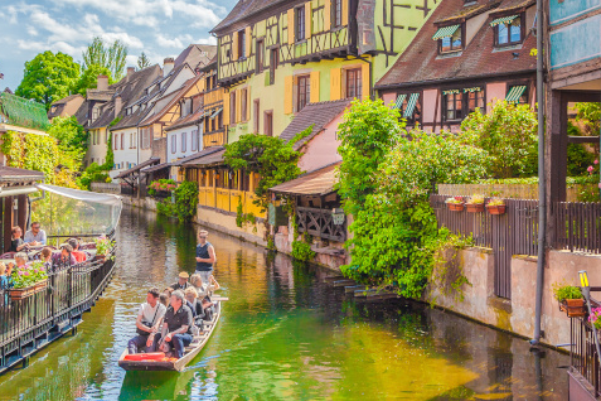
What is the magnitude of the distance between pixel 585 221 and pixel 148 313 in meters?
7.94

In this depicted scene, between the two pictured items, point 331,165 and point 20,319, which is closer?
point 20,319

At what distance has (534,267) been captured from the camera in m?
15.1

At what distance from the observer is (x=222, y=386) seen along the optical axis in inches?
519

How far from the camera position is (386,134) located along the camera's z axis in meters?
22.1

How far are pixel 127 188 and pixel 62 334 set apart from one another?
49.9 m

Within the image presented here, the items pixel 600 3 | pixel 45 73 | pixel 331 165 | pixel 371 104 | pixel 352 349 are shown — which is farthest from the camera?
pixel 45 73

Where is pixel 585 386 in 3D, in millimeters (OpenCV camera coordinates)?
(3198, 2066, 9103)

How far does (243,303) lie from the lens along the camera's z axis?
817 inches

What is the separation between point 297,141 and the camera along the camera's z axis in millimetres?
30802

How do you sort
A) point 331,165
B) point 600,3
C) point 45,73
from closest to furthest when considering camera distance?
point 600,3 < point 331,165 < point 45,73

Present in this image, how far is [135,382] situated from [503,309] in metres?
7.48

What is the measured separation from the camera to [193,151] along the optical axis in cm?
5065

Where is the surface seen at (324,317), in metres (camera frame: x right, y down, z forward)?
(0.57, 2.68, 18.90)

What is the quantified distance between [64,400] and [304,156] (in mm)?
19016

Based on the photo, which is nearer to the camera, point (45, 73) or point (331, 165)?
point (331, 165)

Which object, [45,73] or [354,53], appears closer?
[354,53]

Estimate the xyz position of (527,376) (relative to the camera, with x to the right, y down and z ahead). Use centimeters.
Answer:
(368, 282, 1316)

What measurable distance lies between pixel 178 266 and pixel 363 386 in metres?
15.7

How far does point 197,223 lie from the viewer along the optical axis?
44325 mm

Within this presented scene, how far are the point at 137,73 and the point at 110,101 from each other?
16.5 feet

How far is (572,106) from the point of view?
1959cm

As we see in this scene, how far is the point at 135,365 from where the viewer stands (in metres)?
13.5
